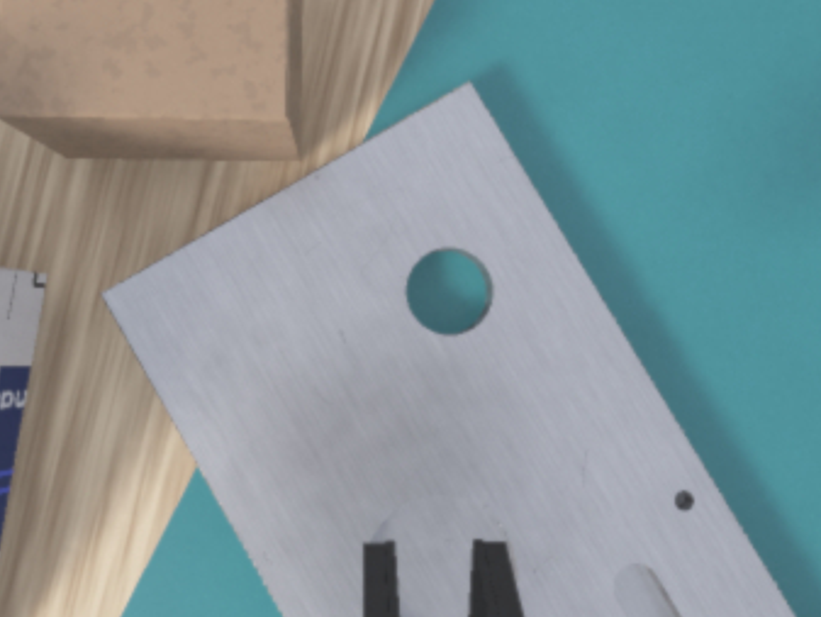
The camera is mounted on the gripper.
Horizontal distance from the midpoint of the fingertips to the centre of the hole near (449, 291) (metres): 0.049
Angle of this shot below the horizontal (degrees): 85
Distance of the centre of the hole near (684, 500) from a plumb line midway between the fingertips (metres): 0.074
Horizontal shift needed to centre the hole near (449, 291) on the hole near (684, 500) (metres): 0.080
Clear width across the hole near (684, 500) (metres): 0.005
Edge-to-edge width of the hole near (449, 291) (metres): 0.023
